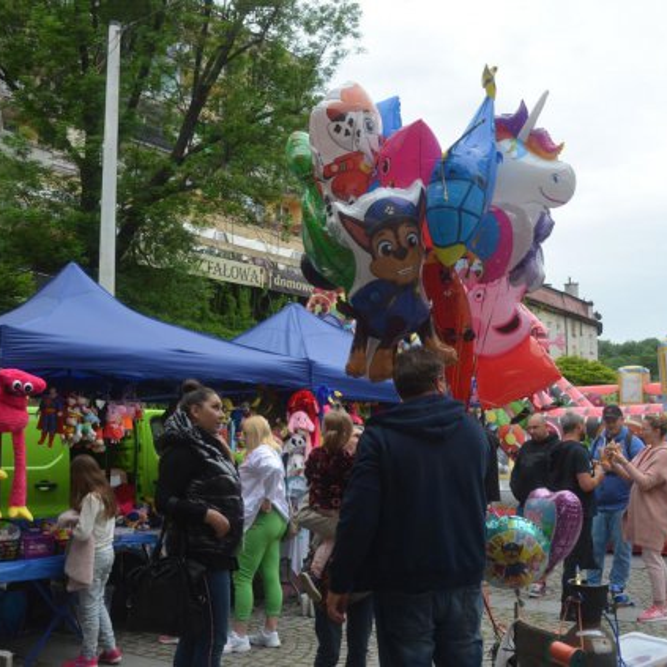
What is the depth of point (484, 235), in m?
5.52
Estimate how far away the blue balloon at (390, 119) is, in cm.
599.6
